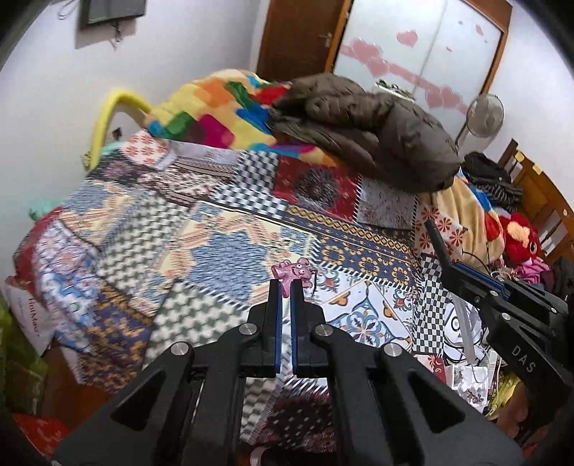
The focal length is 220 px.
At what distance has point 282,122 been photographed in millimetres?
604

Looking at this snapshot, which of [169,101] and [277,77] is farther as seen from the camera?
[277,77]

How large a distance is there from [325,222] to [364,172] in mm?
168

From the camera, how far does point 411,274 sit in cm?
38.4

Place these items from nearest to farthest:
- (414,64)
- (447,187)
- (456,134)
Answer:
(447,187) < (414,64) < (456,134)

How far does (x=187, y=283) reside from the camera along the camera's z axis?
0.983 ft

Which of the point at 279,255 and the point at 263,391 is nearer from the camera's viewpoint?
the point at 263,391

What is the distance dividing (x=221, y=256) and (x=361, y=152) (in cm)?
36.3

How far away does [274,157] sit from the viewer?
50.5cm

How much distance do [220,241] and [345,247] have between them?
0.22 m

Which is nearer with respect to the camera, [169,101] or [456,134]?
[169,101]

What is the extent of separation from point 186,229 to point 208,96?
0.49m

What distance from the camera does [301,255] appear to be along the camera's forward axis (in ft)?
1.22

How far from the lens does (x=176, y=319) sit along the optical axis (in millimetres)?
260

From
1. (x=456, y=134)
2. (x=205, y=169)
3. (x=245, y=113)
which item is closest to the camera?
(x=205, y=169)

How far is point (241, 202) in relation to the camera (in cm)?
42.8

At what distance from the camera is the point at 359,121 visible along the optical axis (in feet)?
1.44

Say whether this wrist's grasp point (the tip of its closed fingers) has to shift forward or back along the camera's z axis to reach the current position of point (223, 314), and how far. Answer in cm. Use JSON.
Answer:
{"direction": "forward", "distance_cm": 15.2}

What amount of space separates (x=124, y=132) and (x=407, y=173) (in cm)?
144.3

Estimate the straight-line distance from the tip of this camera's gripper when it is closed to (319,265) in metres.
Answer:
0.24

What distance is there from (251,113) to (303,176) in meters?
0.32

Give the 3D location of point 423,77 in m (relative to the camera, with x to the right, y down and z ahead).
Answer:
(1.242, -1.400, 1.352)

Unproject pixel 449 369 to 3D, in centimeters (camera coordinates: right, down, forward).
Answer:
(35.6, 30.5, 30.9)

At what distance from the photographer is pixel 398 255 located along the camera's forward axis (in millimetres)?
410

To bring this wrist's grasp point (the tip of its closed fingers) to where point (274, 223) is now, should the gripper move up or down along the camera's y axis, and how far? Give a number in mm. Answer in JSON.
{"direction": "up", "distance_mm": 49}

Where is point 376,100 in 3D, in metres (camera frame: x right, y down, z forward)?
(0.210, -0.307, 0.424)

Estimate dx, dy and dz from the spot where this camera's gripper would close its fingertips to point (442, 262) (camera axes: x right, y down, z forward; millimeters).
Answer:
(120, -10, 8)
